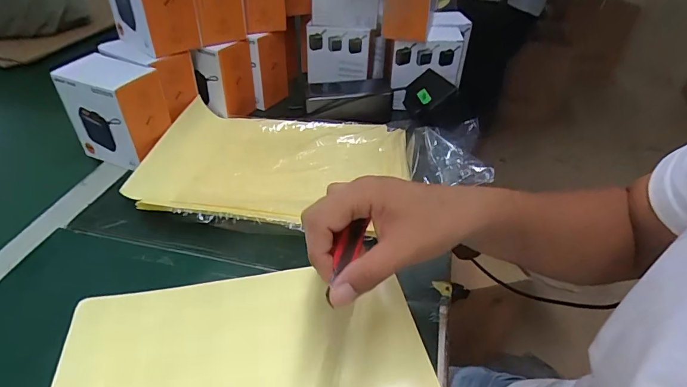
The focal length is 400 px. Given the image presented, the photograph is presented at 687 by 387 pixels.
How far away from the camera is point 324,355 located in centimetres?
32.0

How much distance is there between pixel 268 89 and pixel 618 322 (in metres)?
0.565

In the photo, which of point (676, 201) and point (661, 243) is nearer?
point (676, 201)

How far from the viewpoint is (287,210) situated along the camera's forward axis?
17.44 inches

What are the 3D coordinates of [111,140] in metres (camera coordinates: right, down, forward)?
(-0.275, -0.063, 0.479)

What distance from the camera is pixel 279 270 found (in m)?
0.391

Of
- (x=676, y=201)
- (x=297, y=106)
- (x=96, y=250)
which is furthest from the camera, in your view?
(x=297, y=106)

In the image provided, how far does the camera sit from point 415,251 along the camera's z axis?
26.8 centimetres

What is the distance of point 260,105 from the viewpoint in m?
0.634

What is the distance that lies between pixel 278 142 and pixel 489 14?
2.462 feet

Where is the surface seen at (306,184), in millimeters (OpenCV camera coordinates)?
(-44, -11, 483)

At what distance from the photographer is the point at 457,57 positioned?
0.593 m

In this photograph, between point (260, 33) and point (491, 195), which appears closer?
point (491, 195)

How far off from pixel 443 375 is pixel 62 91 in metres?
0.491

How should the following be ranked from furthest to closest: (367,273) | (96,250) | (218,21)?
1. (218,21)
2. (96,250)
3. (367,273)

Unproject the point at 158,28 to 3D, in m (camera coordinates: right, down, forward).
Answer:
(-0.232, -0.206, 0.508)

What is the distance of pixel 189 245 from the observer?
41.0 centimetres

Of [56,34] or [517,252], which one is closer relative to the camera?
[517,252]

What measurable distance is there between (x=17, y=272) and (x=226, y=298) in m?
0.193

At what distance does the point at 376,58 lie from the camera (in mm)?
719

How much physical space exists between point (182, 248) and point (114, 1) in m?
0.316

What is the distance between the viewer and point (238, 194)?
456mm

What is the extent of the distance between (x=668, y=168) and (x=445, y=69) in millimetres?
330
